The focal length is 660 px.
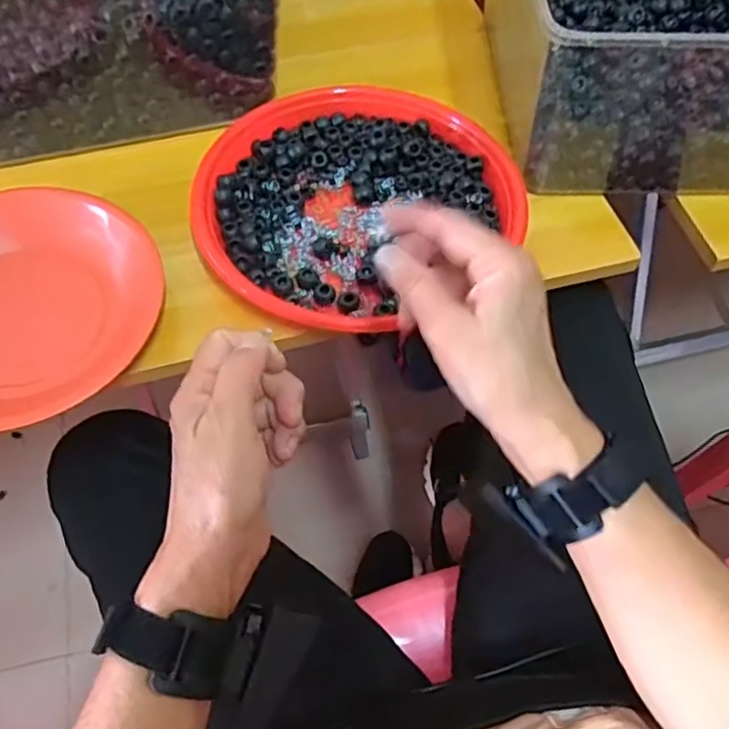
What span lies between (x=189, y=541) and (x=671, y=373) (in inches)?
43.65

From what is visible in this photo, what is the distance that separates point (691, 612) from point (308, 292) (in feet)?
0.985

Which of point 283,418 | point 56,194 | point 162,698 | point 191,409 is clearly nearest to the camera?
point 162,698

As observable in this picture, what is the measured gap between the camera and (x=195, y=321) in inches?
18.98

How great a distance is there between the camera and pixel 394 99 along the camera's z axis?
54.3cm

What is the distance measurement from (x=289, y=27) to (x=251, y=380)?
637mm

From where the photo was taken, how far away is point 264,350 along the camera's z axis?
0.342 m

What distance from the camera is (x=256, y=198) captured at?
19.66 inches

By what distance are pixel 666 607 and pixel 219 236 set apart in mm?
364

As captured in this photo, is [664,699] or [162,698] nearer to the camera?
[162,698]

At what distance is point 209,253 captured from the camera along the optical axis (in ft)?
1.512

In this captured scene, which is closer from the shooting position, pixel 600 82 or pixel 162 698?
pixel 162 698

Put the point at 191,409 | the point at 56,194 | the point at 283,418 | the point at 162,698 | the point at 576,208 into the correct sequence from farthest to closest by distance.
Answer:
the point at 576,208 → the point at 56,194 → the point at 283,418 → the point at 191,409 → the point at 162,698

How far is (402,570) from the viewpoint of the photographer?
2.668ft

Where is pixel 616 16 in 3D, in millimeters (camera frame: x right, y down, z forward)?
(208, -286, 563)

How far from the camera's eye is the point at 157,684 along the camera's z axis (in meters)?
0.274

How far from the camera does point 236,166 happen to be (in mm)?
515

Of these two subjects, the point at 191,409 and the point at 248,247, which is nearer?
the point at 191,409

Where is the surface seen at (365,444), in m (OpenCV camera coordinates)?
(0.001, 0.115, 0.931)

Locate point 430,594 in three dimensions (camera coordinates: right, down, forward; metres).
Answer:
(0.056, 0.196, 0.550)

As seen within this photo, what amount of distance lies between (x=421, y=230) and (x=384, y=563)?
561mm

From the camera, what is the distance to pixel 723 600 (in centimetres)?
30.3

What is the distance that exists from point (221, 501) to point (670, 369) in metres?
1.098
